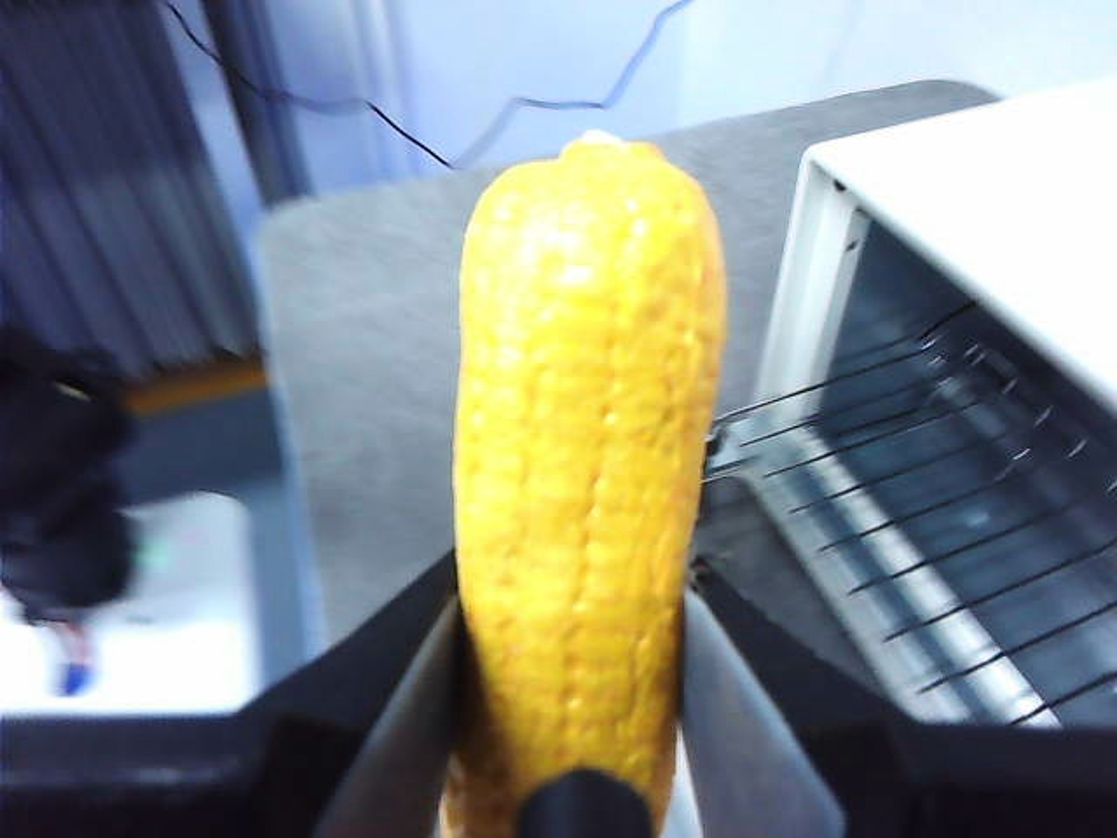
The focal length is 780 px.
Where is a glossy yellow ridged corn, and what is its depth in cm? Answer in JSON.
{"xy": [585, 454], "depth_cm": 9.7}
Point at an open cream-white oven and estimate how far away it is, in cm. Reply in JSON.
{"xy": [978, 350], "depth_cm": 45.5}
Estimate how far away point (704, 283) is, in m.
0.099
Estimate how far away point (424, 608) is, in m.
0.105
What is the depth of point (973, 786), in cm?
5.4
